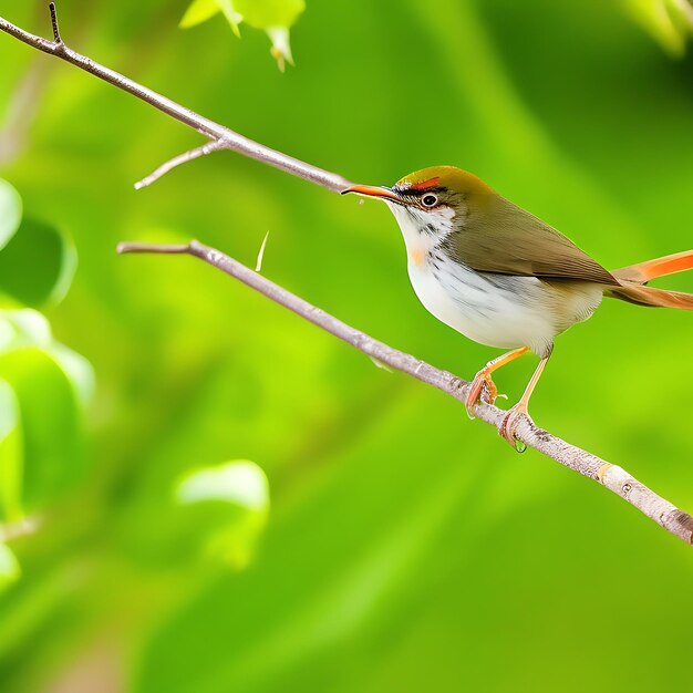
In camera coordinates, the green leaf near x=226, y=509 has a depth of 45 cm.
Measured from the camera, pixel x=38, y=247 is 45 cm away.
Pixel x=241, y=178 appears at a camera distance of 46 cm.
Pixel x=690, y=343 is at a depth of 44 cm.
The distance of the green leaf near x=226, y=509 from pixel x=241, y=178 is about 11 cm.
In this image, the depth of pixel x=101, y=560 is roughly 46 cm.
